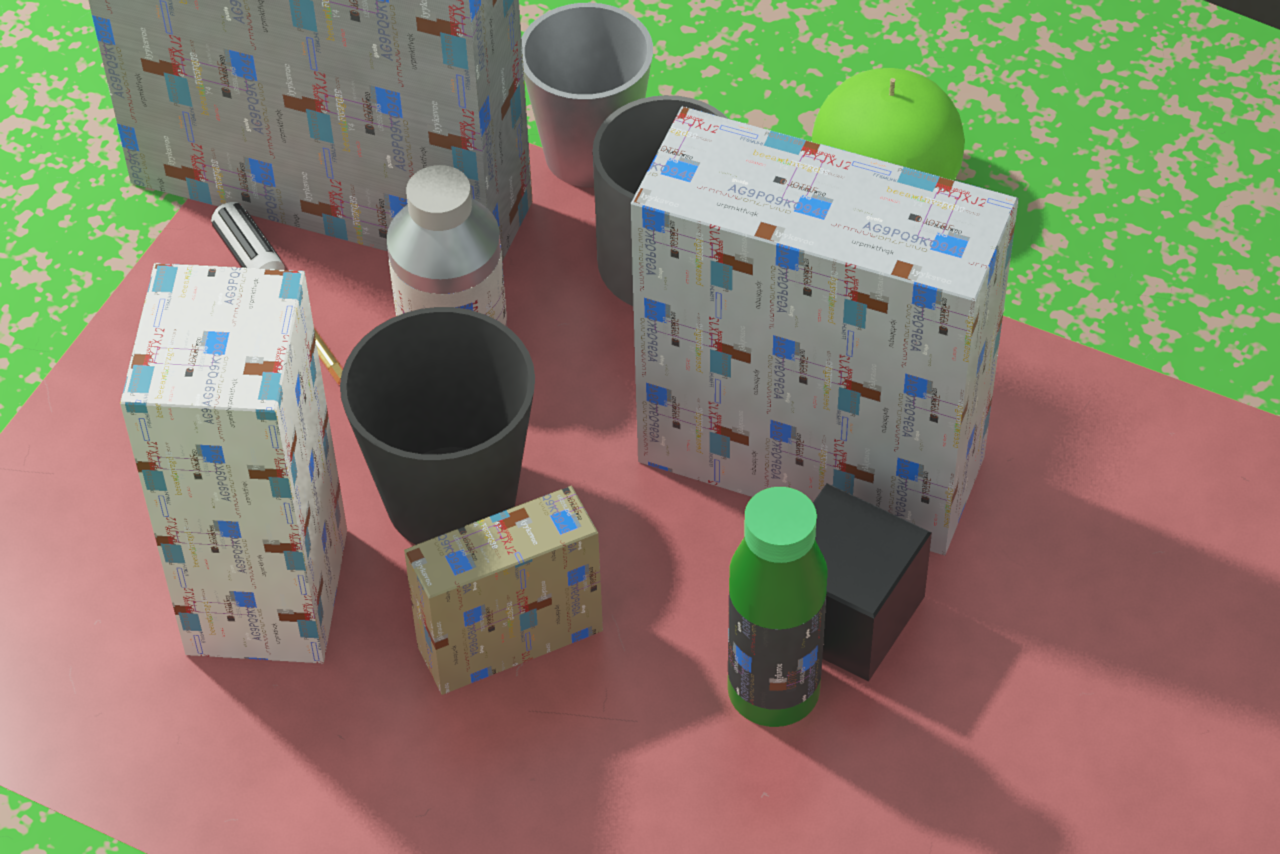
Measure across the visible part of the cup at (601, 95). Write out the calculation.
Actual size ≈ 5.9 cm
Edges: (528, 95), (645, 95)
Apparent size = 645 - 528 = 117 px
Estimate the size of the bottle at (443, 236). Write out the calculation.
Actual size ≈ 6.8 cm
Edges: (437, 165), (449, 306)
Apparent size = √((449 - 437)² + (306 - 165)²) = 142 px
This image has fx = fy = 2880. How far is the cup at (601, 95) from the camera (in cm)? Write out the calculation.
Depth = focal length × actual size / apparent size = 2880 × 5.9 / 117 = 145.2 cm
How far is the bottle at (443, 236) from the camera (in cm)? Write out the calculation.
Depth = focal length × actual size / apparent size = 2880 × 6.8 / 142 = 137.9 cm
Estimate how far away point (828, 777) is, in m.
1.285
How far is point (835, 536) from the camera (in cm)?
129.8
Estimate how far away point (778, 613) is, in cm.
122.8
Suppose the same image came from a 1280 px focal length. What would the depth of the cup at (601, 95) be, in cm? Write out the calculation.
Depth = focal length × actual size / apparent size = 1280 × 5.9 / 117 = 64.5 cm
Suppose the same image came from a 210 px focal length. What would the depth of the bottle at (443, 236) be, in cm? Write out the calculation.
Depth = focal length × actual size / apparent size = 210 × 6.8 / 142 = 10.1 cm
